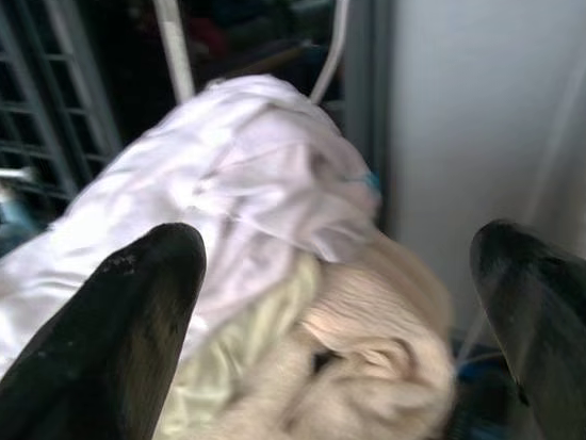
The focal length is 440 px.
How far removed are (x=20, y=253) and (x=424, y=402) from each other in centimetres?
33.4

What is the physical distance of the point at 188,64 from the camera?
1.011 metres

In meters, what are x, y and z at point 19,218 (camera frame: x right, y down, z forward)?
(-0.716, -0.002, 1.168)

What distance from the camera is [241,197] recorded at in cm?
27.3

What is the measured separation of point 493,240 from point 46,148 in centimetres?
119.3

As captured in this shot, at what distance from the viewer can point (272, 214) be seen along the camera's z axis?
267 mm

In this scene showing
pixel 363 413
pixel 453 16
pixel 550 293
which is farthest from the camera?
pixel 453 16

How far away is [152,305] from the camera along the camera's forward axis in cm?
7.4

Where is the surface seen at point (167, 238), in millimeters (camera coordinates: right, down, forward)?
(-26, 4, 91)

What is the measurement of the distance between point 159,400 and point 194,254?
0.032 meters

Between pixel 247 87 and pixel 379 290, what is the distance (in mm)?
181

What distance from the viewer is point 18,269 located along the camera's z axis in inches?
13.60

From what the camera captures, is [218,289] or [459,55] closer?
[218,289]

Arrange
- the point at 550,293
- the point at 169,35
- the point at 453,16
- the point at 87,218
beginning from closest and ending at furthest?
the point at 550,293 → the point at 87,218 → the point at 453,16 → the point at 169,35

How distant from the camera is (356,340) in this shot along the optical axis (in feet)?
0.956

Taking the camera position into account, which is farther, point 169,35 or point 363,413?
point 169,35

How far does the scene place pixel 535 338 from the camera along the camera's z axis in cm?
7.5

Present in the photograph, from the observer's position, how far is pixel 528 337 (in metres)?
0.077

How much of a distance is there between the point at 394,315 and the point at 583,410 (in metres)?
0.238

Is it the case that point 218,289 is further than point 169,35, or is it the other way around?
point 169,35

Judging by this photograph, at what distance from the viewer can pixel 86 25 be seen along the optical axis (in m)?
0.969

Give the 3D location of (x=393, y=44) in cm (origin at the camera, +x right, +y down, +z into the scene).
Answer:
(18.0, -31.4, 76.8)

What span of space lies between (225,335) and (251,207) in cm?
8.5
